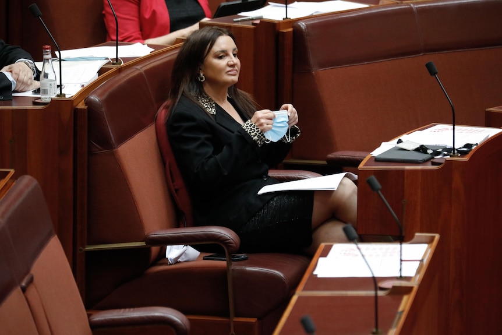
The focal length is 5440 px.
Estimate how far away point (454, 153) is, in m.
17.765
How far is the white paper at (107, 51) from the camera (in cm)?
1860.4
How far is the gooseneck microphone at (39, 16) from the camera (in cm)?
1781.6
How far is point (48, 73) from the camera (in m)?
17.815
